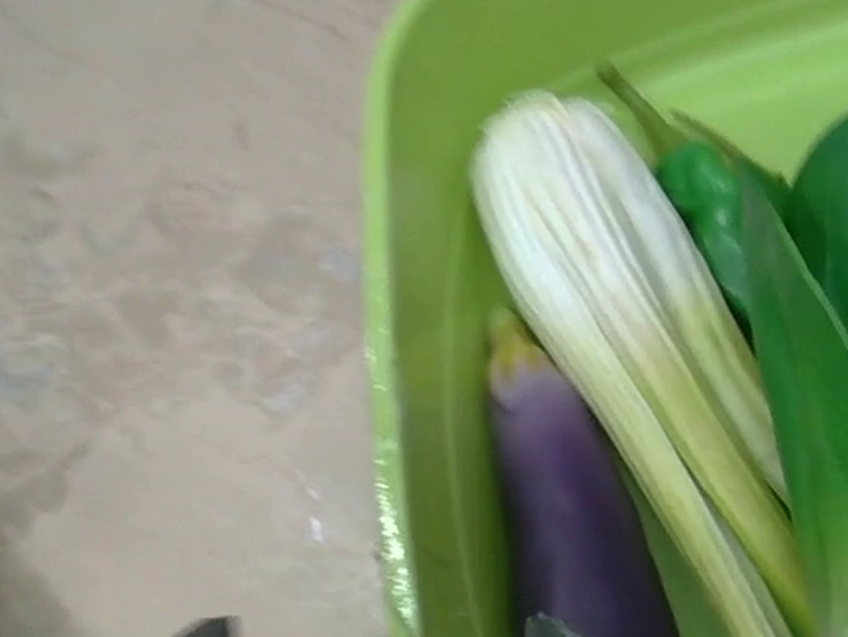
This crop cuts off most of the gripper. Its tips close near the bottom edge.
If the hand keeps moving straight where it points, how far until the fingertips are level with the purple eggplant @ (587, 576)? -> roughly 6.4 centimetres
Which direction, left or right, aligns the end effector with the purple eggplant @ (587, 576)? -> right
